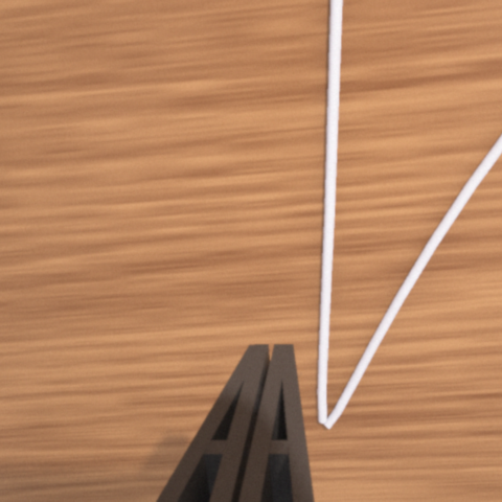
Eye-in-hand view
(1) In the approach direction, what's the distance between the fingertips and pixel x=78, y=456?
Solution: Around 88 millimetres forward.
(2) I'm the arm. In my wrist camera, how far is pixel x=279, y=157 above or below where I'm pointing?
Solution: Just 16 millimetres up.
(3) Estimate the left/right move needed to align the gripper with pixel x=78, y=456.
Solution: Maybe 92 millimetres to the left.
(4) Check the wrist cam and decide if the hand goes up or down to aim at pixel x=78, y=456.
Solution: Down, toward pixel x=78, y=456.
